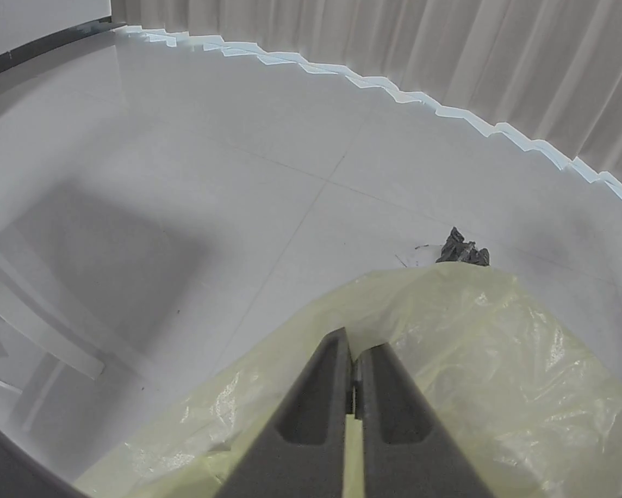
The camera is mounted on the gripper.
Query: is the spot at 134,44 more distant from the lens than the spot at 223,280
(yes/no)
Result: yes
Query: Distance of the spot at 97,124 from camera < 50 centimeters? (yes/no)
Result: no
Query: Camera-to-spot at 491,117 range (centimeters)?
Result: 86.3
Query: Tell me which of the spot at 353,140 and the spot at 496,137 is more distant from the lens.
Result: spot at 496,137
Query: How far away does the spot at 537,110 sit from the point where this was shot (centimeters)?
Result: 76.0
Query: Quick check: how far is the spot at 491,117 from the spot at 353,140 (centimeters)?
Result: 63.4
